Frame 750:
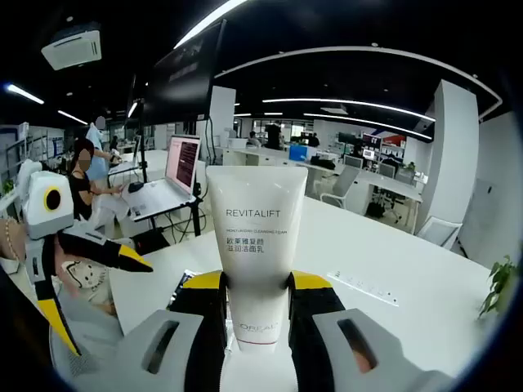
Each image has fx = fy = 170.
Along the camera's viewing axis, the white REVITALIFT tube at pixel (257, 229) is 4 inches out.
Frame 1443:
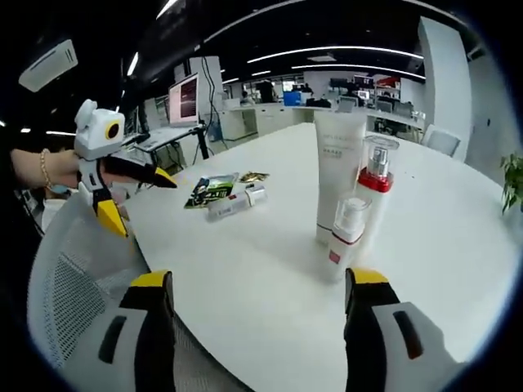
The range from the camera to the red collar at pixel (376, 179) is 6 inches.
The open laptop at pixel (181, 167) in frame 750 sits 27 inches from the camera.
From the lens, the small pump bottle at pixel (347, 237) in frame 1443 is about 6 inches away.
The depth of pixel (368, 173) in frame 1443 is 6 inches.
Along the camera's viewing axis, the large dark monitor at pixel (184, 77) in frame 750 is 18 inches out.
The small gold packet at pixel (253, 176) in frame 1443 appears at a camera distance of 19 inches.
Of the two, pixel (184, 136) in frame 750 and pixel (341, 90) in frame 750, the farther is pixel (341, 90) in frame 750.
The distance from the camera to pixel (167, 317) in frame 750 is 2 inches.
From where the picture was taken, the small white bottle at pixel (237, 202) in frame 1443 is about 13 inches away.
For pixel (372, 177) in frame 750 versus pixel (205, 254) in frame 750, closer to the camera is pixel (205, 254) in frame 750.
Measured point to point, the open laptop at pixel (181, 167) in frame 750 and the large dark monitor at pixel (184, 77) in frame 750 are 15 inches apart.
